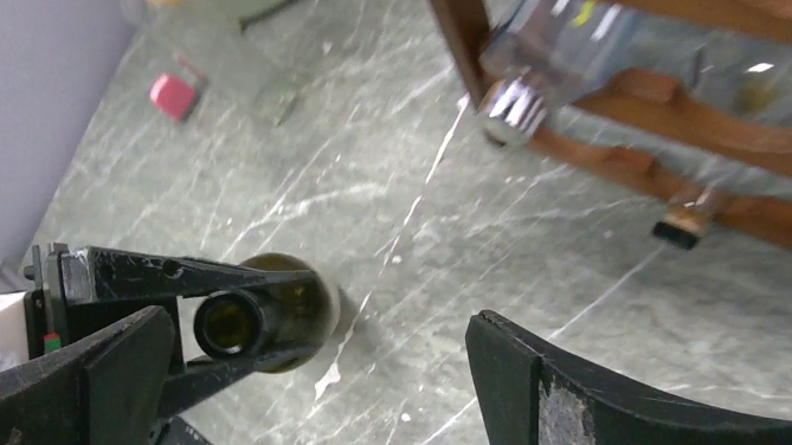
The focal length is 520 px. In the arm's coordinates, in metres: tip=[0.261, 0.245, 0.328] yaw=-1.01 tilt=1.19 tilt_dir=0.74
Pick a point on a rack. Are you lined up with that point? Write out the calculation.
Rack: at (770, 6)
Going straight down, the gripper lands at: (493, 374)
Offset right in the picture: about 0.144 m
Offset up in the picture: about 0.113 m
Picture right, in the arm's axes = (cos(yaw), sin(yaw)) = (cos(-1.01), sin(-1.01)) = (0.532, -0.847)
Picture up, in the arm's axes = (-sin(yaw), cos(yaw)) = (0.847, 0.532)
Move = offset right * picture right + offset up * picture up = 0.144 * (0.532, -0.847) + 0.113 * (0.847, 0.532) = (0.172, -0.062) m
New position = tip + move = (0.261, 0.245) + (0.172, -0.062) = (0.433, 0.183) m
Distance to move = sqrt(0.172^2 + (-0.062)^2) = 0.183 m
Lined up (within 0.02 m)? 0.183 >= 0.02, so no
